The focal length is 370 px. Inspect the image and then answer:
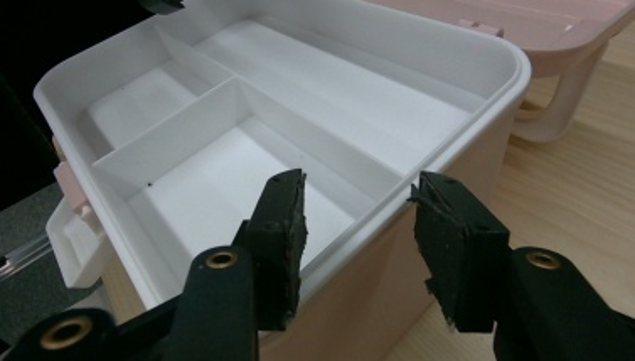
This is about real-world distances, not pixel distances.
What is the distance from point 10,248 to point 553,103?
1.526 m

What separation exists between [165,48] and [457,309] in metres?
0.271

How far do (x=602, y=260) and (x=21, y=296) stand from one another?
1.379 m

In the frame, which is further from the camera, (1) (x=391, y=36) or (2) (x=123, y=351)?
(1) (x=391, y=36)

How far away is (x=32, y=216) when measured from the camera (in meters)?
1.289

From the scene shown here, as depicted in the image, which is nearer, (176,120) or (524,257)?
(524,257)

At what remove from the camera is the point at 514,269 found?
0.208ft

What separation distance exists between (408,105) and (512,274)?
145mm

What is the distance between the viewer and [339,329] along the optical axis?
0.119m

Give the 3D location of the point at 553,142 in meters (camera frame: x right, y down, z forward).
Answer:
(0.177, -0.028, 0.267)

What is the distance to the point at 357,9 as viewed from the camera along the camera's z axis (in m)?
0.217

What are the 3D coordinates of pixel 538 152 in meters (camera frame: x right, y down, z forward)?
(0.163, -0.020, 0.264)

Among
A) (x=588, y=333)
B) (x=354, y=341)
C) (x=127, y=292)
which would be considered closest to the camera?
(x=588, y=333)

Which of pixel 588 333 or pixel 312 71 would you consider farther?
pixel 312 71

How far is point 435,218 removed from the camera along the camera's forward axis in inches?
3.25

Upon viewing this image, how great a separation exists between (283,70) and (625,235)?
234 mm

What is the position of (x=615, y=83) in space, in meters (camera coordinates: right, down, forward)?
(0.247, -0.080, 0.292)

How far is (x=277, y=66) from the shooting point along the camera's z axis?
0.243 meters

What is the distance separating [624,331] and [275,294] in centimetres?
5.6

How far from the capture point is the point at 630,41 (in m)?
0.321

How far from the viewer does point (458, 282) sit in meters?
0.070

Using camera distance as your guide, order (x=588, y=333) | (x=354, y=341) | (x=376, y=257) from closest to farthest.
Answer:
(x=588, y=333) → (x=376, y=257) → (x=354, y=341)

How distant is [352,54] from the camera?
0.234 m
